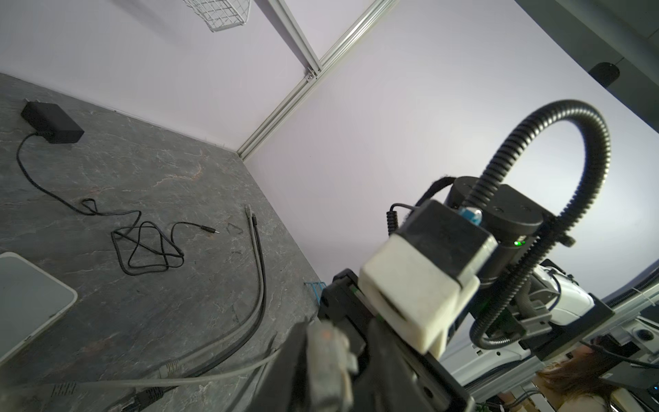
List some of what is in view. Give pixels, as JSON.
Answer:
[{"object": "grey plug", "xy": [330, 351]}]

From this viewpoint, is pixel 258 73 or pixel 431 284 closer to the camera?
pixel 431 284

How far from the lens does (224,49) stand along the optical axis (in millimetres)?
560

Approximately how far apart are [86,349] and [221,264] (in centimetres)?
21.3

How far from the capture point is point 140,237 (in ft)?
1.139

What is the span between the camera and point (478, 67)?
696 millimetres

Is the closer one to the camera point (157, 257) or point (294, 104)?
point (157, 257)

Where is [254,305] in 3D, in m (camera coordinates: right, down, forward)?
(-0.151, 0.182, 0.442)

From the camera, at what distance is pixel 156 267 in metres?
0.338

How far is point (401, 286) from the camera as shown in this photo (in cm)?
8.0

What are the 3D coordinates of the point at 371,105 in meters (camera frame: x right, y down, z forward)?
(0.128, -0.304, 0.776)

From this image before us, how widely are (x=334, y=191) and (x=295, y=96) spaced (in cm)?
34.3

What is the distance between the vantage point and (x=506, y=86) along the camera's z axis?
67.6 centimetres

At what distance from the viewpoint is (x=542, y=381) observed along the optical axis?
43.92 inches

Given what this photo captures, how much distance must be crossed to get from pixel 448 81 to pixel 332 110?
0.374m

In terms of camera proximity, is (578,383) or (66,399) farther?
(578,383)

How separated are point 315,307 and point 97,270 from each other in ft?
1.440

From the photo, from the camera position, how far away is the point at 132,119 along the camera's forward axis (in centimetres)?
49.4
